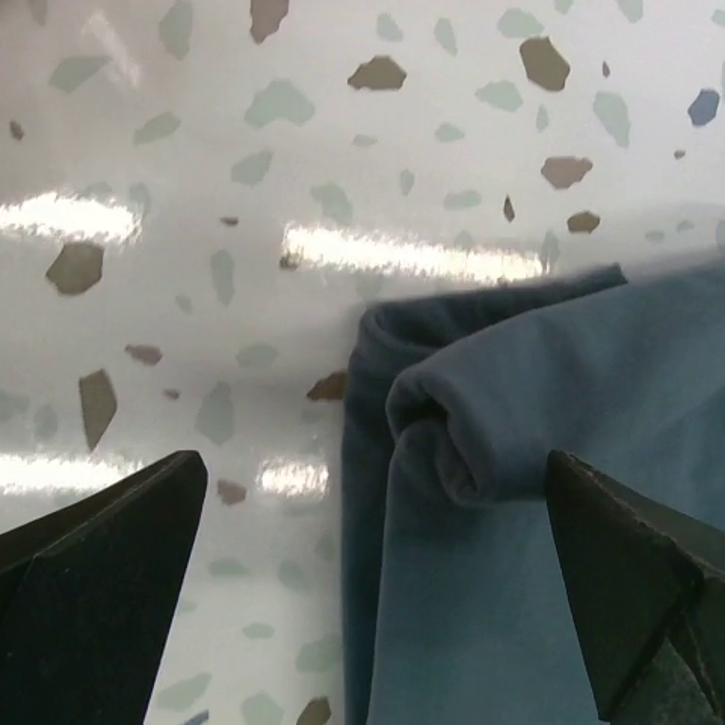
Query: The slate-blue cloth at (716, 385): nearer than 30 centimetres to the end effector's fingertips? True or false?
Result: true
